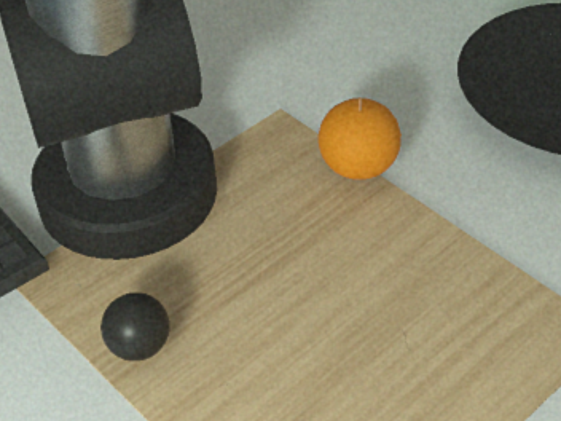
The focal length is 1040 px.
| dist the spot at pixel (201,165) to the ball seen at (134,326) (centimetres) | 14.8 |
| dist the spot at pixel (206,24) to the spot at pixel (397,129) (centimetres) | 25.3 |
| dist the spot at pixel (141,233) to the spot at pixel (360,107) (centimetres) | 17.8 |
